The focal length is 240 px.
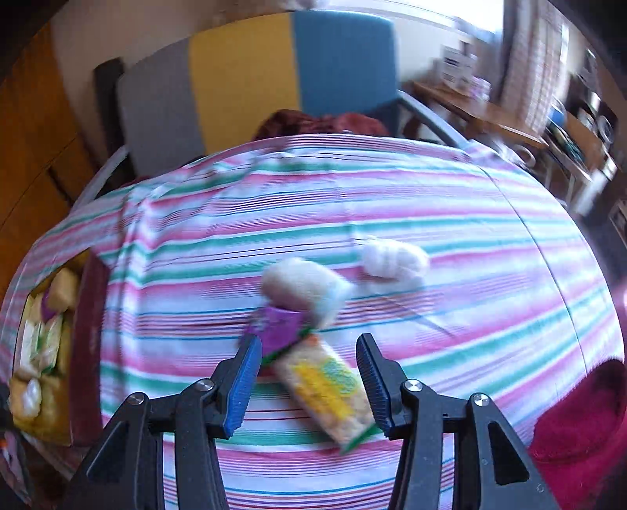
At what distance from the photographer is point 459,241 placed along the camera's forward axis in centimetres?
27.2

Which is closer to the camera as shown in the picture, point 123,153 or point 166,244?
point 166,244

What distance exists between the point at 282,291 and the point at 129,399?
0.153 meters

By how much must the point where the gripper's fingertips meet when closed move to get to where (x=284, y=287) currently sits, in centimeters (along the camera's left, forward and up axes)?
(2.1, 7.3, 2.5)

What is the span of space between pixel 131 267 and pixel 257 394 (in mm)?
239

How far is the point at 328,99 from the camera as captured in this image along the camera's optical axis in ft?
2.239

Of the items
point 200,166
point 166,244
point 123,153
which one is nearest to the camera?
point 166,244

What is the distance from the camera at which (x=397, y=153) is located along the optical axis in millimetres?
387

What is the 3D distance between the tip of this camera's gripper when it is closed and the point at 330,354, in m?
0.069

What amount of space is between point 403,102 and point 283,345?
912 millimetres

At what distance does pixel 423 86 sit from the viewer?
0.741m

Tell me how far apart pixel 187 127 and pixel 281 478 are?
101.4cm

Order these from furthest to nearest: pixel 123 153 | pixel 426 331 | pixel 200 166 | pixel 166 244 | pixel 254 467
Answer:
pixel 123 153
pixel 200 166
pixel 166 244
pixel 426 331
pixel 254 467

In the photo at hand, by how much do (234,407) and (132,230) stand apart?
0.362m

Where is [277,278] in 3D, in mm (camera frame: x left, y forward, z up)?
(26, 206, -4)

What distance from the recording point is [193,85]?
59.1 cm

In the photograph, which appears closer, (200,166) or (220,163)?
(220,163)

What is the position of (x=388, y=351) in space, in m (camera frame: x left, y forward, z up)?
(-0.074, 0.204, -0.071)

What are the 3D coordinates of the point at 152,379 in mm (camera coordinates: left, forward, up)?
(158, 190, -107)

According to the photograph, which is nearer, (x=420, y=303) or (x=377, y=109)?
(x=420, y=303)

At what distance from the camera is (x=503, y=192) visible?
333mm

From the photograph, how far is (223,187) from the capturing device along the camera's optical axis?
34.8 centimetres

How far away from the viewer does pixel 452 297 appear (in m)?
0.231

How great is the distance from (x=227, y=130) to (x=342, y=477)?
97.1 centimetres

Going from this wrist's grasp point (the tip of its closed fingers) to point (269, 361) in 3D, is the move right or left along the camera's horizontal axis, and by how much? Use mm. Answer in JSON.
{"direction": "left", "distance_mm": 34}

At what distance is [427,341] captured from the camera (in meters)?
0.206

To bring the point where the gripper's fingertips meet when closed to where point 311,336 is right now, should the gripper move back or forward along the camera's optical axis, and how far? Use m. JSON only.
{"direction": "forward", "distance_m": 0.071}
